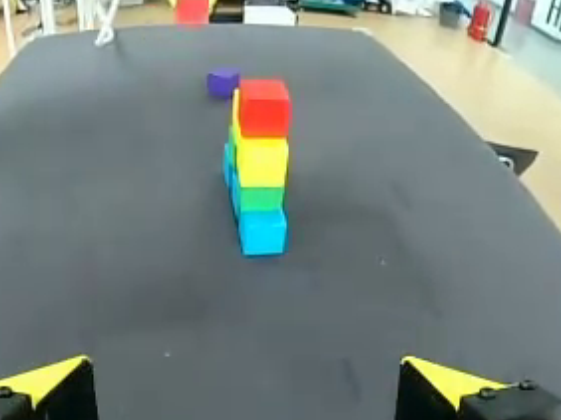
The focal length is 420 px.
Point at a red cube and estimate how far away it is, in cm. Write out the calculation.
Position in the image: (263, 96)
Edges: (239, 108), (291, 108)
Size in the image = 291 − 239 = 52 px
Physical size ≈ 3.3 cm
Distance = focal length × physical size / size in the image = 420 × 3.3 / 52 = 26.7 cm
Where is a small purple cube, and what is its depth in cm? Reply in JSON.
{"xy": [223, 80], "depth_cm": 49.6}
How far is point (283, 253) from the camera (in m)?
0.320
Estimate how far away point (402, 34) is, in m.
3.425
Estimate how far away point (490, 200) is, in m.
0.392
